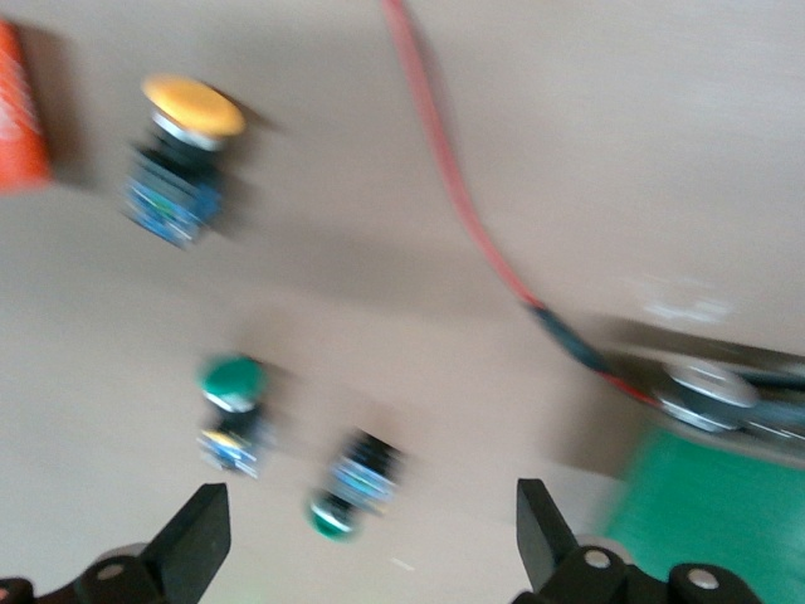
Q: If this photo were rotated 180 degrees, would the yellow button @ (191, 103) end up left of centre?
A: No.
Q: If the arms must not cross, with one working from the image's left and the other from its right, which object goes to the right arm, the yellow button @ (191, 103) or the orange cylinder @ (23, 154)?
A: The yellow button.
